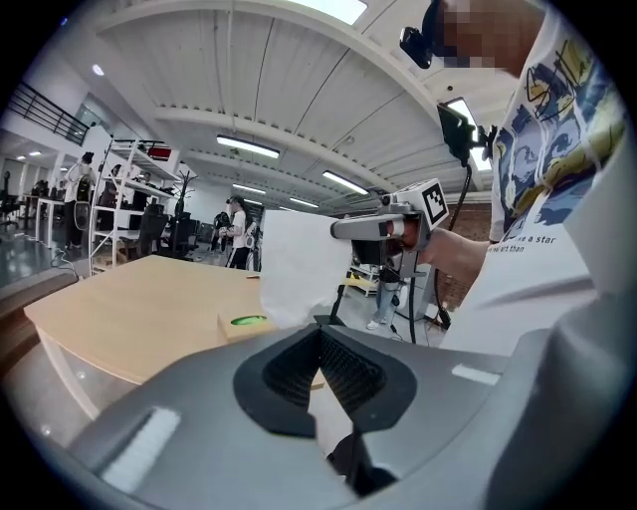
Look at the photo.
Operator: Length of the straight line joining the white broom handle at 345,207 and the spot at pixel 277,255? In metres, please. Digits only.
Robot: No white broom handle visible
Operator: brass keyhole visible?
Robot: No
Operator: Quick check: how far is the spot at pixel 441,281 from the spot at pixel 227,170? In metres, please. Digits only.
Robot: 6.52
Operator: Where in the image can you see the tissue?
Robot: 294,269
